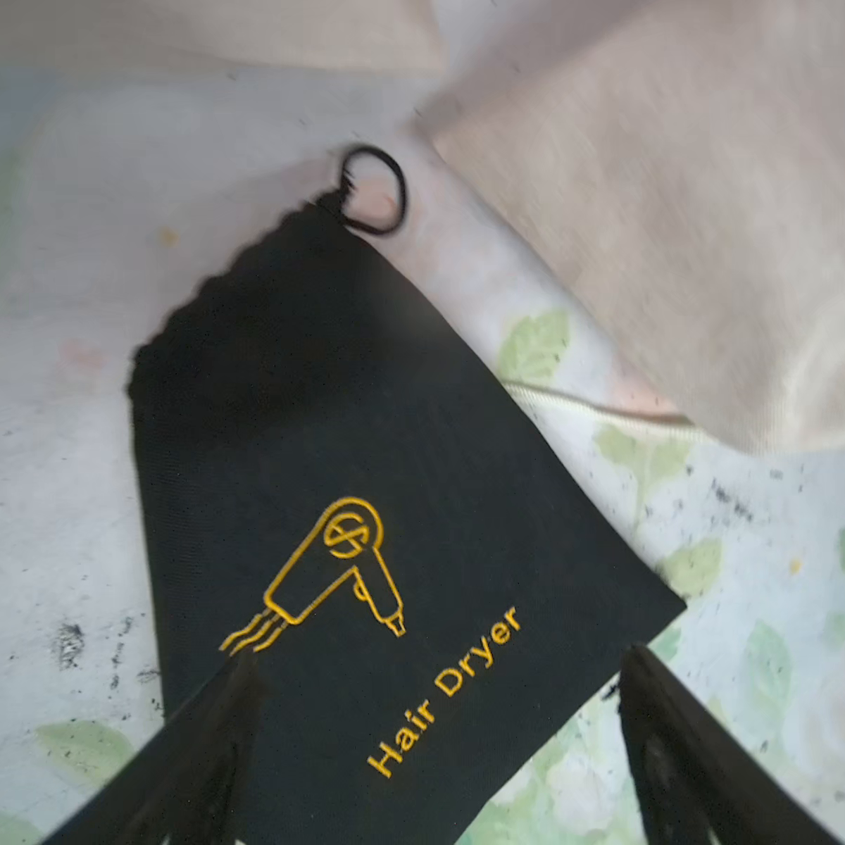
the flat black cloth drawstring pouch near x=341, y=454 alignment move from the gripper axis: Left 46 mm; down 22 mm
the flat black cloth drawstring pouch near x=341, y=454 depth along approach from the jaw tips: 115 mm
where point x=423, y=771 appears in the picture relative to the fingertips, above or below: Below
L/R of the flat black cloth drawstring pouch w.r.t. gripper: Left
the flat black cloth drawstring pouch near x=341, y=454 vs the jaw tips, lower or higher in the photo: Higher
